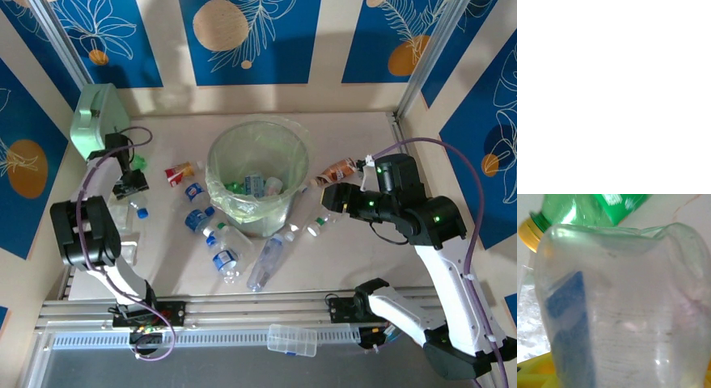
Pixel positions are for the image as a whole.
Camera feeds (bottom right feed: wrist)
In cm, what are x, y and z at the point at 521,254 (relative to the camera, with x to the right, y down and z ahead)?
(-9.5, -3.7, 16.9)

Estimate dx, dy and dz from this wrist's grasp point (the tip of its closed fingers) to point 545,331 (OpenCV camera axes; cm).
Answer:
(-8.3, 1.0, 8.4)

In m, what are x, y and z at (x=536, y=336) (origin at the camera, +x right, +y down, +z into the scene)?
(-0.085, 0.050, 0.181)

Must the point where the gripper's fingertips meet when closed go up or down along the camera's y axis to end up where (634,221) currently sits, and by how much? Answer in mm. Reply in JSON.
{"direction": "up", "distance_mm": 101}

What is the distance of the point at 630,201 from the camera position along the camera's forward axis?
0.350 ft

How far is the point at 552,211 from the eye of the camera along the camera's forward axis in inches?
4.56

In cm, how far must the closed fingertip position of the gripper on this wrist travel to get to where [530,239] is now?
10.5

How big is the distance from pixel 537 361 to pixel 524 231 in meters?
0.10

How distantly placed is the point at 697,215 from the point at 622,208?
80mm

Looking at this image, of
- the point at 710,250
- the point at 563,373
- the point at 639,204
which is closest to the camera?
the point at 563,373

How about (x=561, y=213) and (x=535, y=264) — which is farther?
(x=535, y=264)

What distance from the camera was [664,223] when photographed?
0.15 m

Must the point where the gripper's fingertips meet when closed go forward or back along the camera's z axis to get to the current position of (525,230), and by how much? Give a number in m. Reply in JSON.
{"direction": "forward", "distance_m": 0.027}

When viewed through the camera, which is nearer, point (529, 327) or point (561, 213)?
point (561, 213)

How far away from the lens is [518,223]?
0.16 m

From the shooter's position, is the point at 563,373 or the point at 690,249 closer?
the point at 563,373

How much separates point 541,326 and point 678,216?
7.05 inches

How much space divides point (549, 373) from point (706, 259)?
158 mm

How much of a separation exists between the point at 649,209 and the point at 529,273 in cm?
13.6

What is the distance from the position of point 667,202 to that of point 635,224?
1.39 inches

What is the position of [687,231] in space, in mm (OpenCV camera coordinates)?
(70, -57, 147)

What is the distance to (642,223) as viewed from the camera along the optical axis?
0.15m

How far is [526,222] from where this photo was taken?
0.392ft

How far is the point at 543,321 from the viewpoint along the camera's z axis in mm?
170

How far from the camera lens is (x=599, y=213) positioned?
0.366ft

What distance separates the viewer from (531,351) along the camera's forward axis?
0.19m

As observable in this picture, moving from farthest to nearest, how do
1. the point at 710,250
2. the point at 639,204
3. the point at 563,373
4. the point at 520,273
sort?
the point at 520,273
the point at 710,250
the point at 639,204
the point at 563,373
